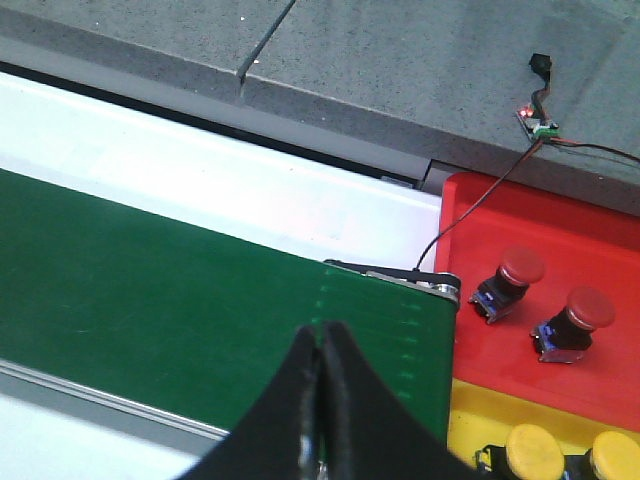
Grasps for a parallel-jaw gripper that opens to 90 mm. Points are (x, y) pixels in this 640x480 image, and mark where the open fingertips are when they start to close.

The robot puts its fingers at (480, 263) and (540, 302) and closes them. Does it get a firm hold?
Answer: Yes

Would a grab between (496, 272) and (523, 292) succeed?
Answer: No

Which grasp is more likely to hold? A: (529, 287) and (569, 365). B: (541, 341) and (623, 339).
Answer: B

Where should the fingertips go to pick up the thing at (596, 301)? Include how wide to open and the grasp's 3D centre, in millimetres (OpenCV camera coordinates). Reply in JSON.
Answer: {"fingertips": [[545, 299], [605, 349]], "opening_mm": 59, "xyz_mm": [219, 81, 423]}

